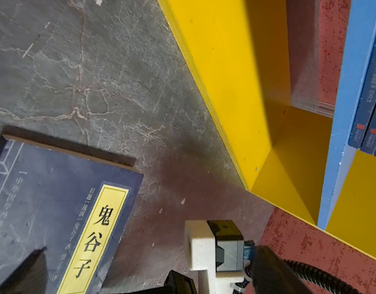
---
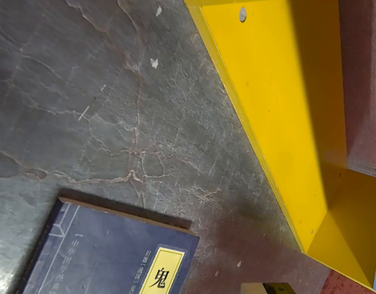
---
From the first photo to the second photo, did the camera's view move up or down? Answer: Up
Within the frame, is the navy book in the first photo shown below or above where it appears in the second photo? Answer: Above
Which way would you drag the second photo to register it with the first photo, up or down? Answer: Up
